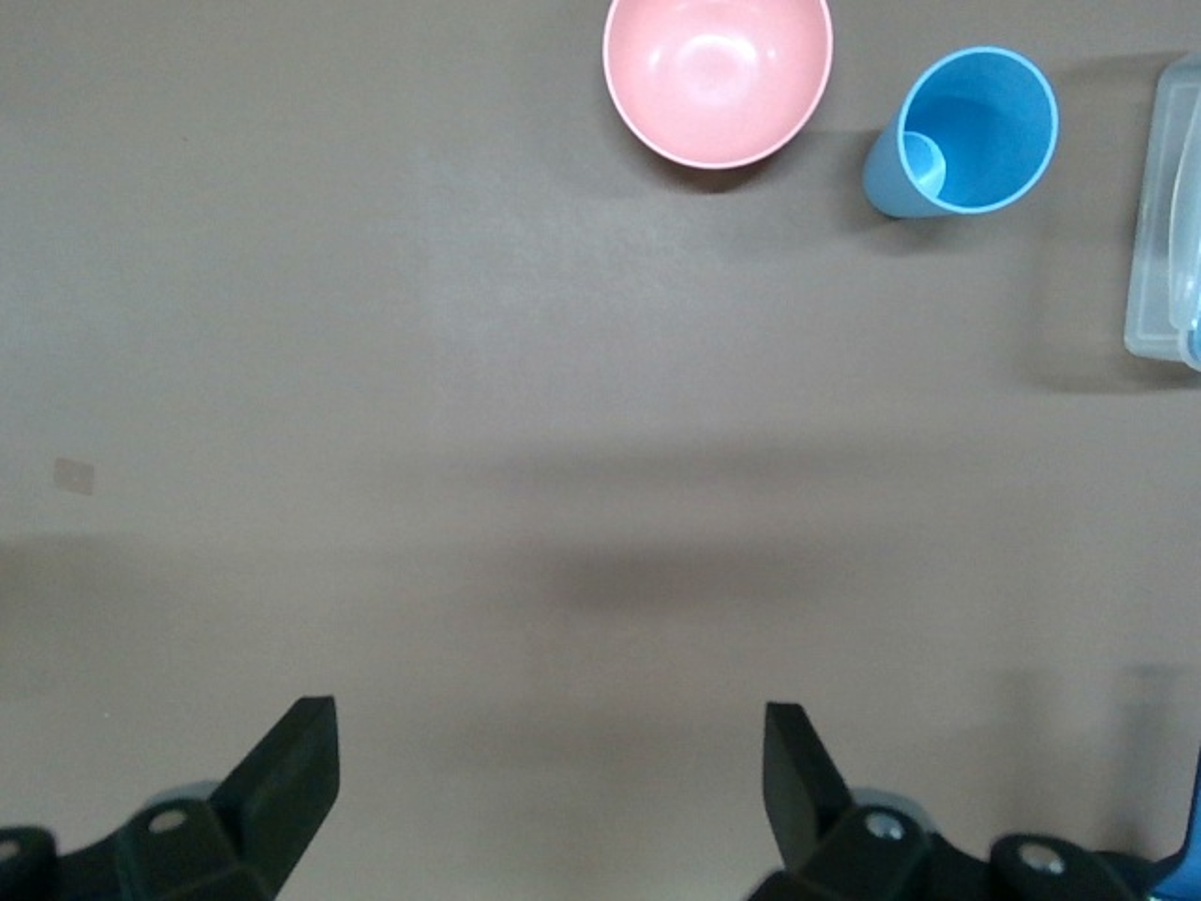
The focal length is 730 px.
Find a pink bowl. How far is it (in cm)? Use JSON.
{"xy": [715, 79], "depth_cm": 46.7}
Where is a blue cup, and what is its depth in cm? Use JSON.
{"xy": [969, 139], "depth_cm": 44.4}
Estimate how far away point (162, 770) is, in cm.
57.6
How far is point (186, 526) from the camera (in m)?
0.54
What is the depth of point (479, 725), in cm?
55.8
